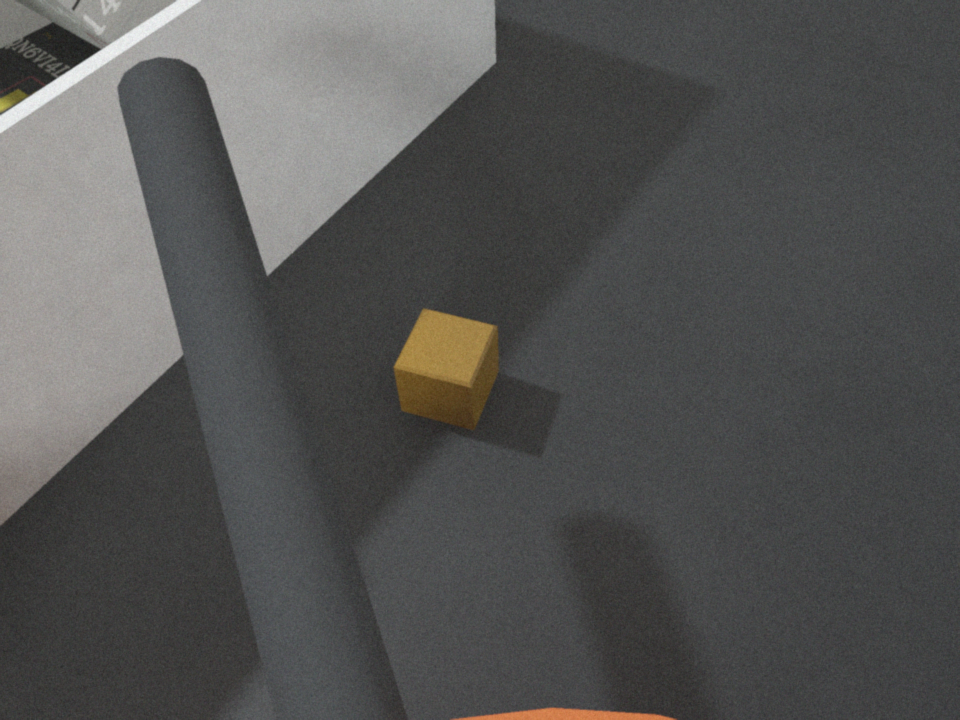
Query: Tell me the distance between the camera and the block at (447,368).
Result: 30 centimetres.
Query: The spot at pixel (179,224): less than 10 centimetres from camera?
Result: No.
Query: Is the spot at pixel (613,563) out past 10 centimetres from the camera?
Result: Yes.
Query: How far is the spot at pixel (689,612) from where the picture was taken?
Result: 27 centimetres.
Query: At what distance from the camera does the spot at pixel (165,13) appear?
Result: 27 centimetres.
